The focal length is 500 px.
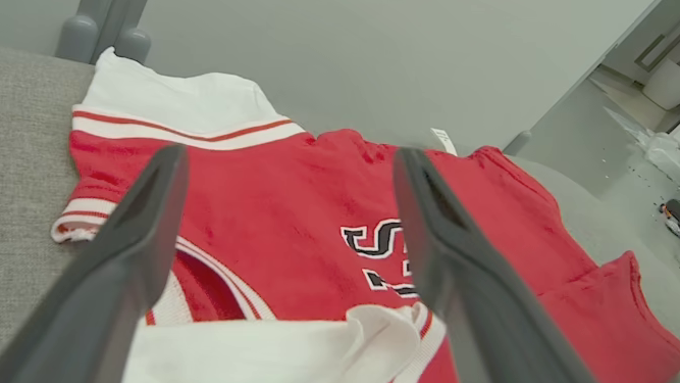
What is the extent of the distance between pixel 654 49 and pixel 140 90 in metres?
4.903

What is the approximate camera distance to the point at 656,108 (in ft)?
13.768

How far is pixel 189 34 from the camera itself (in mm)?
631

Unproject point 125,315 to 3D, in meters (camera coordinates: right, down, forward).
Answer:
(-0.032, 0.018, 0.073)

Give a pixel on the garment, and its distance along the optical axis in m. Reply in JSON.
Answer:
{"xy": [285, 236], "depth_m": 0.257}

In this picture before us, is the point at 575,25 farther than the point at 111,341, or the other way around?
the point at 575,25

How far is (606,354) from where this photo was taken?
0.367m

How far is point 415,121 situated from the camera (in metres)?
0.996

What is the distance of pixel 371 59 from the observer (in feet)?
2.679

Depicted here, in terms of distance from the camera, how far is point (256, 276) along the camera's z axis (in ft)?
0.749

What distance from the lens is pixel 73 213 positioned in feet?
0.624

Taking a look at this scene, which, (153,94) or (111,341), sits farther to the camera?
(153,94)

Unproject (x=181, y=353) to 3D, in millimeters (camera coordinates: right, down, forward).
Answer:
(-56, 58, 179)

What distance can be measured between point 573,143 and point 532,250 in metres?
2.414

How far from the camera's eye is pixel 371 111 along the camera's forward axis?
0.920 meters

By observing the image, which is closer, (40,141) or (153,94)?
(40,141)

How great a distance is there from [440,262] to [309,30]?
680 millimetres

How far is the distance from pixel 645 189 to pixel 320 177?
278.1cm
